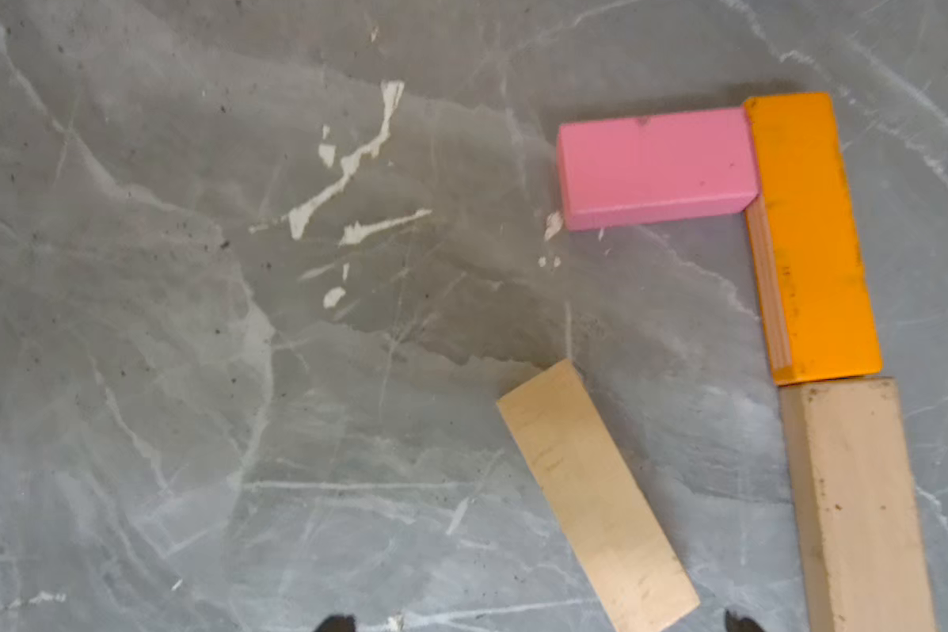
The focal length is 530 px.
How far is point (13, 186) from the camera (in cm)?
17.1
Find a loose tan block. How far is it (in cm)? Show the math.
Location: (595, 500)
Opposite edges: (559, 525), (637, 484)
Span in the image = sqrt((637 - 559)**2 + (525 - 484)**2) = 88 px
Real span ~ 2.5 cm
Distance = focal length * real span / span in the image = 530 * 2.5 / 88 = 15.1 cm
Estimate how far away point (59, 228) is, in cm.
16.9
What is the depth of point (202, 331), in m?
0.167
